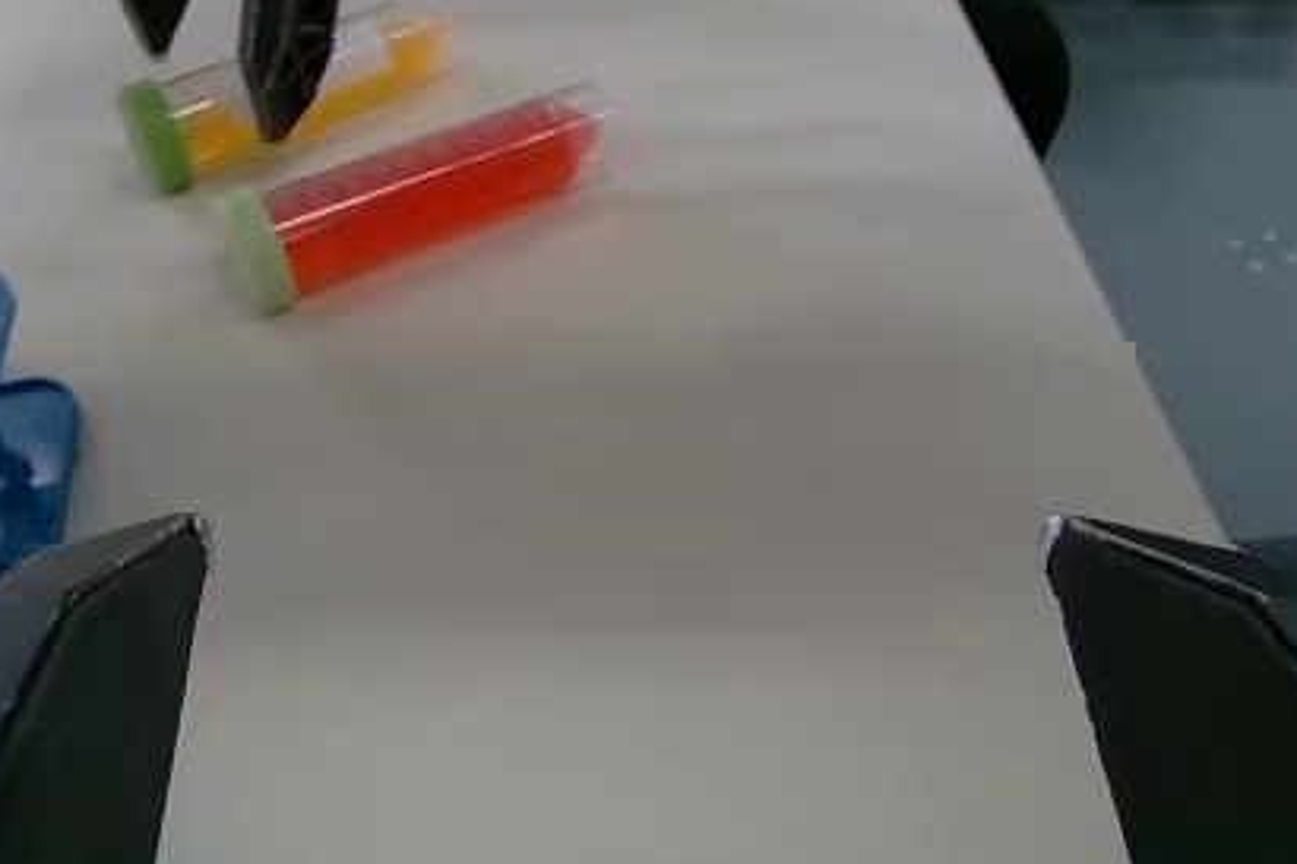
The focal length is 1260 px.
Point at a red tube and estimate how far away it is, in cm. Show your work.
Location: (308, 238)
Edges: (235, 259), (600, 145)
Size in pixels = √((600 − 235)² + (259 − 145)²) = 382 px
True size ≈ 11.0 cm
Depth = focal length × true size ÷ size in pixels = 1260 × 11.0 ÷ 382 = 36.3 cm
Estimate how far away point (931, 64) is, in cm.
38.7
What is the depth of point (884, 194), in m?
0.348
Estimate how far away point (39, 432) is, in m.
0.321
